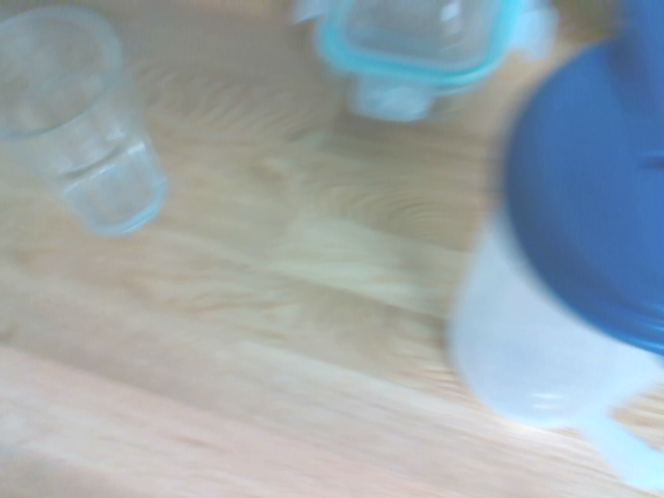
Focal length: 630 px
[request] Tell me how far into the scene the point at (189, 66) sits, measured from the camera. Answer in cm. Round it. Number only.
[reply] 50
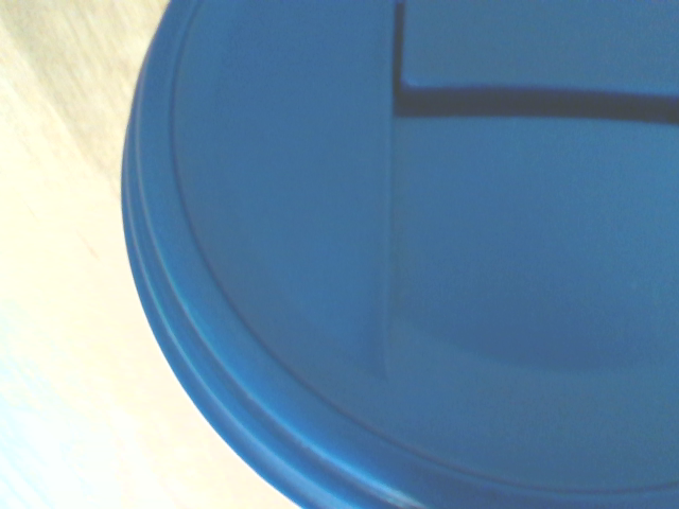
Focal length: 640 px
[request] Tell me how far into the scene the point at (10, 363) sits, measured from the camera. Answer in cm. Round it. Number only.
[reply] 33
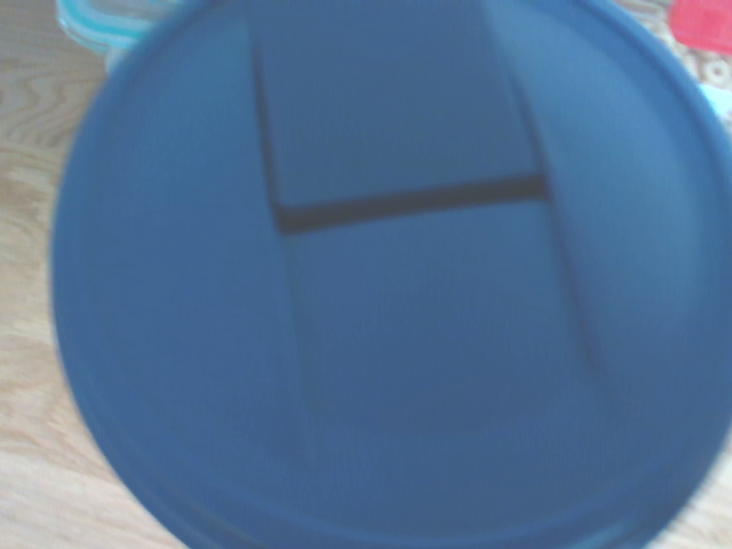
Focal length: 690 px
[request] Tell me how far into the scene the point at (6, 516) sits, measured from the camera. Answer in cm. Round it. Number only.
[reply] 30
